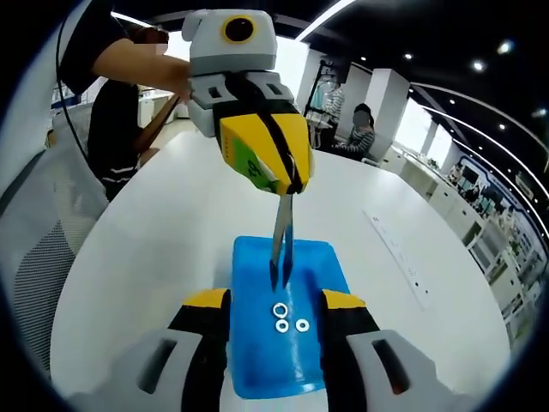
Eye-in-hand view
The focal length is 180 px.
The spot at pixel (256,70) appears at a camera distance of thirteen centimetres.
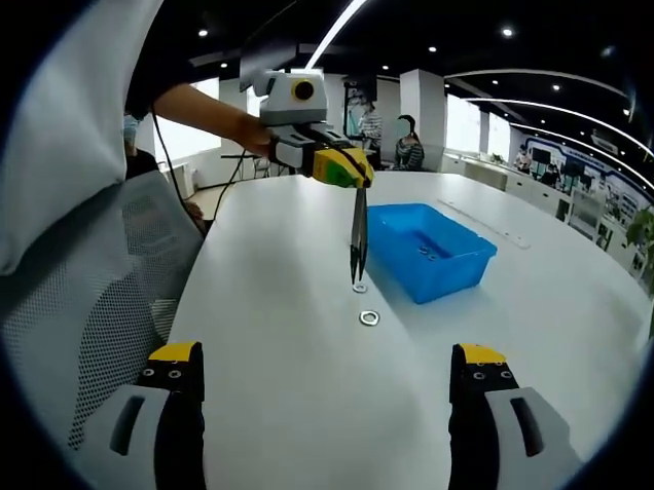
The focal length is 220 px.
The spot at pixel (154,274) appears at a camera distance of twenty-two centimetres.
